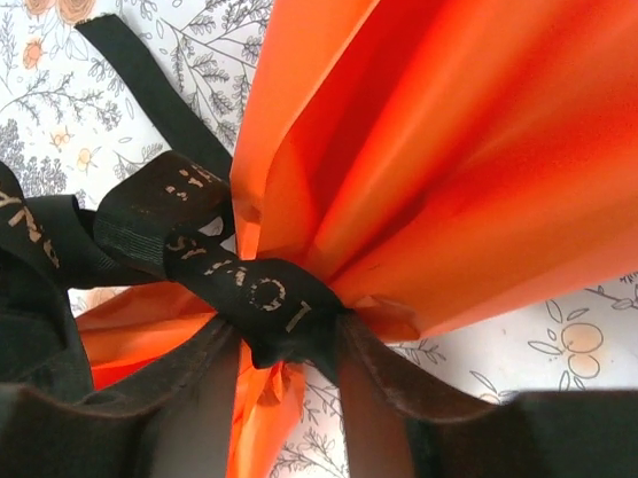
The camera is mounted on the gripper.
- How far am I from the paper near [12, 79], measured at the fingertips, in mm? No need to be exact. Leave out the unit.
= 305
